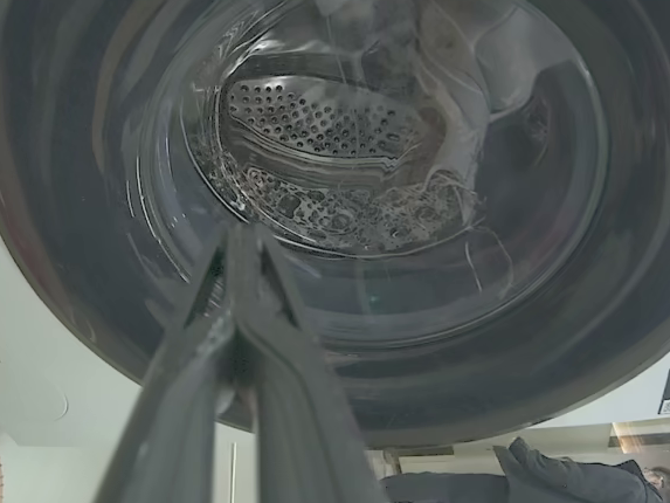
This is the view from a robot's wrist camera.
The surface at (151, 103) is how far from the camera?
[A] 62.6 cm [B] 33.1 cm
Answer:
[B] 33.1 cm
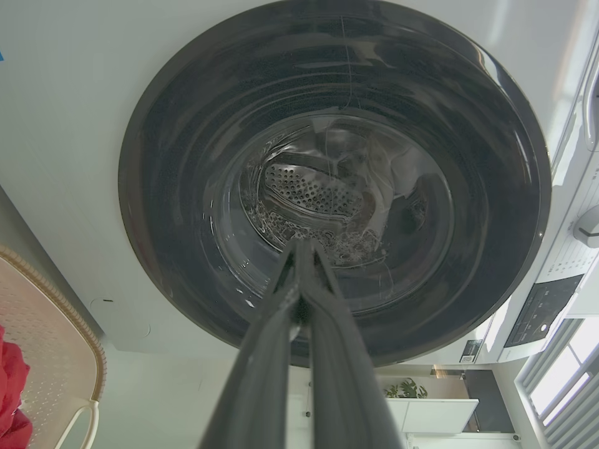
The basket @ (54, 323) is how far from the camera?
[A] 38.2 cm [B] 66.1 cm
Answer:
[A] 38.2 cm
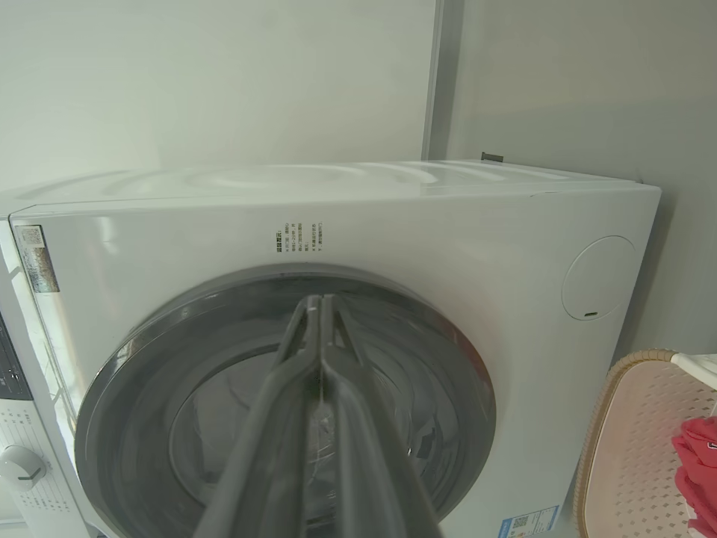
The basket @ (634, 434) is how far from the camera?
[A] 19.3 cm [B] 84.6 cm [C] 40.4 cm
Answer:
[C] 40.4 cm
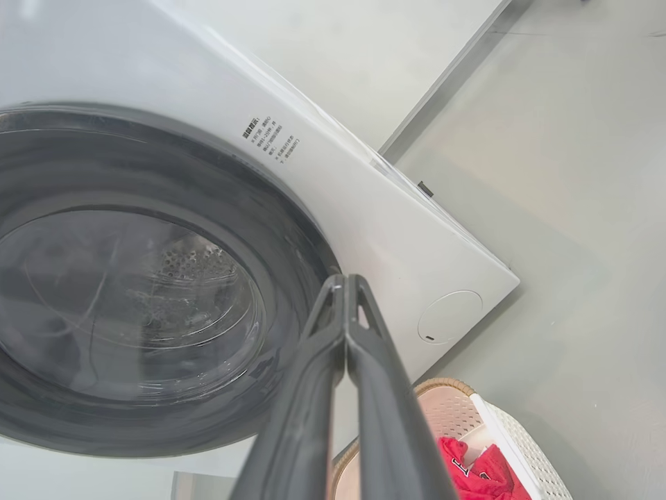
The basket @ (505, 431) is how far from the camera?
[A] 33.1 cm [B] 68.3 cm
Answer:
[A] 33.1 cm
